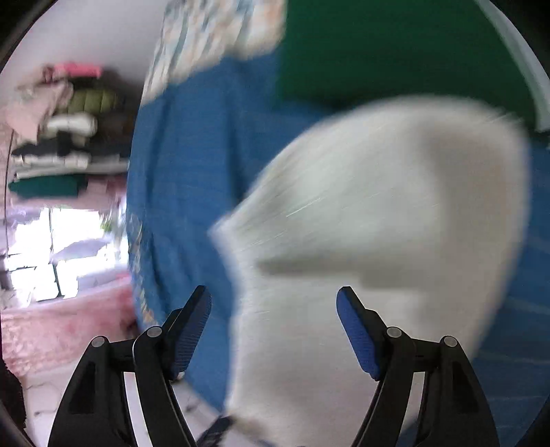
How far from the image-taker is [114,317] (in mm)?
1394

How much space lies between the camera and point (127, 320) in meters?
1.480

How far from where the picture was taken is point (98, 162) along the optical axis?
75.6 centimetres
